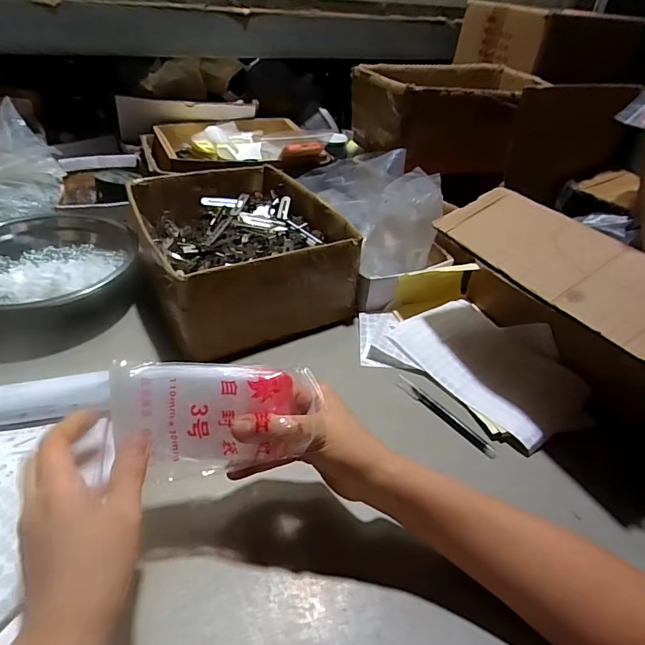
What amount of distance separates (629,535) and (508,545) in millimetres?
185

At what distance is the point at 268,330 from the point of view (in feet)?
1.876

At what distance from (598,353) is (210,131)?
761 mm

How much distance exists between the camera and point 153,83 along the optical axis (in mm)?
860

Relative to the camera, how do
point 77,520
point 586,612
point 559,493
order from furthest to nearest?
point 559,493 → point 586,612 → point 77,520

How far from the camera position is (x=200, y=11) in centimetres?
80.5

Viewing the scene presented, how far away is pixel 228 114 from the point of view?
3.013 ft

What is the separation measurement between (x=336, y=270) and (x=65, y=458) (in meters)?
0.376

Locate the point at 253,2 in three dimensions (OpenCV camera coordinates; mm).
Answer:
(-127, -589, 823)

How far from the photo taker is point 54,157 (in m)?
0.792

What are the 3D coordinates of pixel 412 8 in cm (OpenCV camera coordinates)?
(19.1, -66.3, 94.7)

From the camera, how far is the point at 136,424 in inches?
13.63

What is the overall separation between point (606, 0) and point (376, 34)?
60.1 cm

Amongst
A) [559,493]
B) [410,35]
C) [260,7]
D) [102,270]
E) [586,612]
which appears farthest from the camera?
[410,35]

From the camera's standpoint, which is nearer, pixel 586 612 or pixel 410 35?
pixel 586 612

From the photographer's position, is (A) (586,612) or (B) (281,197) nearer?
(A) (586,612)

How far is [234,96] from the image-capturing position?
0.930m

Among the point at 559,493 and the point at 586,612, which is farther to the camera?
the point at 559,493

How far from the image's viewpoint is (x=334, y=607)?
13.81 inches

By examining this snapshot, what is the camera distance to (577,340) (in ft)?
1.689

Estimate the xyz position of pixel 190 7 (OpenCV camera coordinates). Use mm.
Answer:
(-235, -562, 799)

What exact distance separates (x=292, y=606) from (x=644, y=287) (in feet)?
1.348

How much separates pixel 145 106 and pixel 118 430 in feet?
2.468
